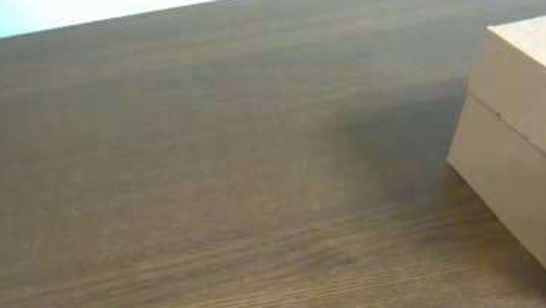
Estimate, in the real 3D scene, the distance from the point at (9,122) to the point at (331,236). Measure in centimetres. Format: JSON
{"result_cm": 30.9}
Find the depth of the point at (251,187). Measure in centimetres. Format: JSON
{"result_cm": 33.7}
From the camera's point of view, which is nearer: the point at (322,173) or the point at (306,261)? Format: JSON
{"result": "point at (306,261)"}
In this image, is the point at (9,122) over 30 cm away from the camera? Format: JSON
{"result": true}
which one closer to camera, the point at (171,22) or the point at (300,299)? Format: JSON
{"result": "point at (300,299)"}
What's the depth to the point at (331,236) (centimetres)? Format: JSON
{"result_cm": 30.0}
